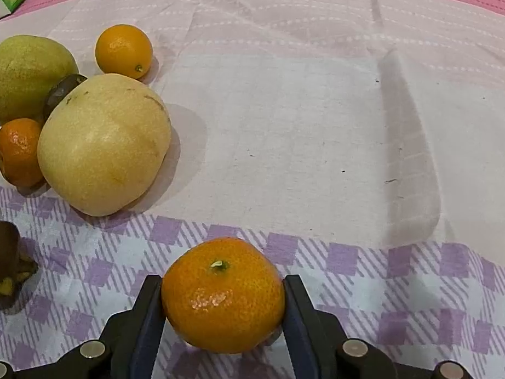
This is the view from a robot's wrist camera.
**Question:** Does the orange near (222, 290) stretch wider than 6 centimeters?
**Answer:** Nope.

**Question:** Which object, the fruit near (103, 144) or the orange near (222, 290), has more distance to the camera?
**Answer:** the fruit

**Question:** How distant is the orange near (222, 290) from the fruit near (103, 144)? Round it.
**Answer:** They're about 7 centimeters apart.

